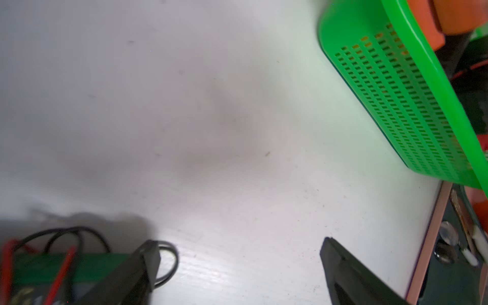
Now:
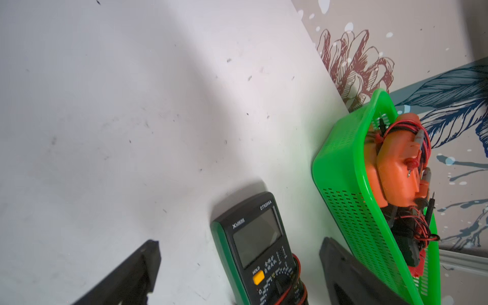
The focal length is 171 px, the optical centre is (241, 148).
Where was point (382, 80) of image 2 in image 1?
out of view
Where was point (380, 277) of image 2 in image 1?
[428, 157]
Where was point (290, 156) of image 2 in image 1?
[281, 19]
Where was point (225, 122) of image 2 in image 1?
out of view
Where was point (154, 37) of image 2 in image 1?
out of view
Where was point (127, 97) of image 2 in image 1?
out of view
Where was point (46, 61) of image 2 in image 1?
out of view
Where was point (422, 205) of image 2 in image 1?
out of view
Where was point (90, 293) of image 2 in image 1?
on the gripper
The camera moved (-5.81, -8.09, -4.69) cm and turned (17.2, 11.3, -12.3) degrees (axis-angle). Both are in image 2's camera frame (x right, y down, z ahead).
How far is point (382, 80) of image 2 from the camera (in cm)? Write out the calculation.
Same point in image 1: out of view, so can't triangulate
Depth ≈ 43.5 cm
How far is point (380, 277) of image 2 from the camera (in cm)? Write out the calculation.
Same point in image 1: (428, 157)
Lens distortion: small, but non-square pixels can throw off triangulation
Depth ≈ 31.6 cm
